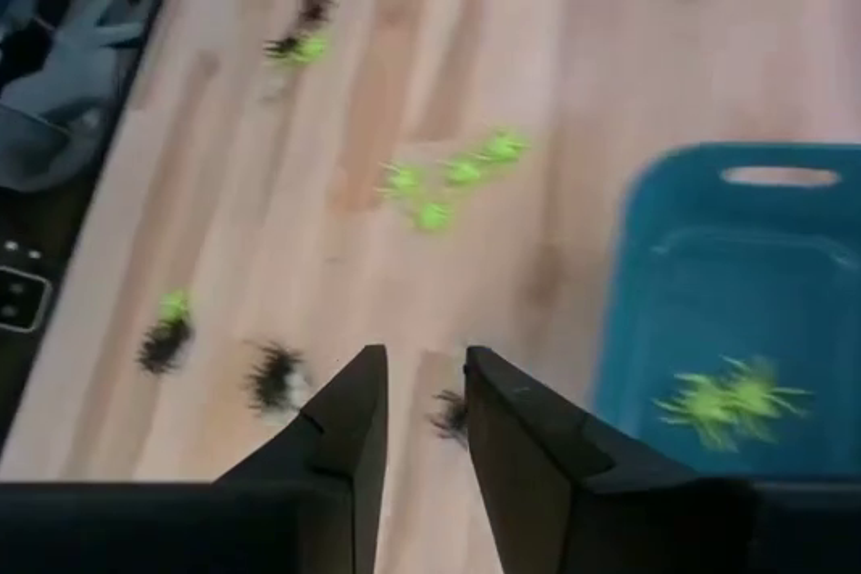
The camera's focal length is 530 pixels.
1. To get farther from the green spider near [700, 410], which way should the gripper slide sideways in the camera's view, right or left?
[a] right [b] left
[b]
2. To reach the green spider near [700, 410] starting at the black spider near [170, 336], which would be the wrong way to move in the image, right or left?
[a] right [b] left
[b]
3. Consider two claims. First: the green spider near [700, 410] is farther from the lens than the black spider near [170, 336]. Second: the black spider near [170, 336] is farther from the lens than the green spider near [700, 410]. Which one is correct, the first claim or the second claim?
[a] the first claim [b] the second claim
[b]
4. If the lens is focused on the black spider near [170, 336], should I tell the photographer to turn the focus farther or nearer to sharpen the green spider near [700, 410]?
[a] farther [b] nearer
[b]
